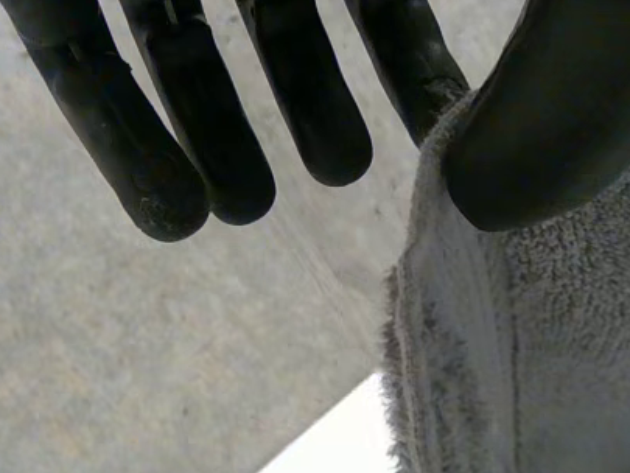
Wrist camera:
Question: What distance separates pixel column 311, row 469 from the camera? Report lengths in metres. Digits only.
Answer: 0.598

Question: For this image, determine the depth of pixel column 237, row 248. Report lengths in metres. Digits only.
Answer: 0.673

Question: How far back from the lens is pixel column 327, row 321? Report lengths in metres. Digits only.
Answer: 0.703

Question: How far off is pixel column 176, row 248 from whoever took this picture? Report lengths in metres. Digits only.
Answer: 0.651

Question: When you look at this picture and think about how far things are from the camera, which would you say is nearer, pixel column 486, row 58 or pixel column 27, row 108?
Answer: pixel column 27, row 108

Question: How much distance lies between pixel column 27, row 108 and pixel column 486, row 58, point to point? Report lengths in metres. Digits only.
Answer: 0.563

